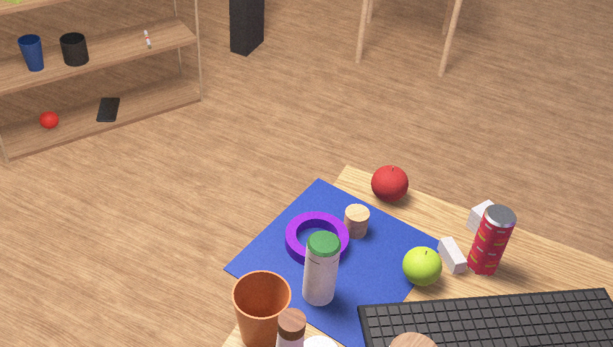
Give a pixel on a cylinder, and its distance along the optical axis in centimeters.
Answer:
(356, 220), 112.3 centimeters

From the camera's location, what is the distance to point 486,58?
2.999 m

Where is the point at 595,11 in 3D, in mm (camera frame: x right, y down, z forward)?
(1554, -870, 3416)

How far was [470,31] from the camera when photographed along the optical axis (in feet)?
10.423

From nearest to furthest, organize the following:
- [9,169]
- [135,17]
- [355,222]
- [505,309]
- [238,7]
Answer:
[505,309]
[355,222]
[9,169]
[238,7]
[135,17]

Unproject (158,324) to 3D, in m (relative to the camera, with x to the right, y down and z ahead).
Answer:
(-0.424, 0.434, 1.820)

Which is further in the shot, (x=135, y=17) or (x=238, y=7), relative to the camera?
(x=135, y=17)

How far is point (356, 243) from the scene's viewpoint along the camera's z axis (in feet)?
3.759

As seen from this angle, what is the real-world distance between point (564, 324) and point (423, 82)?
75.05 inches

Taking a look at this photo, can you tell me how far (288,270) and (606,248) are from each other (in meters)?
1.488

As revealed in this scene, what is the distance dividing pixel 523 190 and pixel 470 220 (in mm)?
1254

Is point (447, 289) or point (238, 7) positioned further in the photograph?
point (238, 7)

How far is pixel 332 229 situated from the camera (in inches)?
45.38

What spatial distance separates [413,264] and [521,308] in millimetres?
190

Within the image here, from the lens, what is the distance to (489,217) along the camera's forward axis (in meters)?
1.031

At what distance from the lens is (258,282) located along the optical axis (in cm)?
96.9

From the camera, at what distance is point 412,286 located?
1083 millimetres

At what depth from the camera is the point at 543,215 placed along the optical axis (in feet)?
7.374
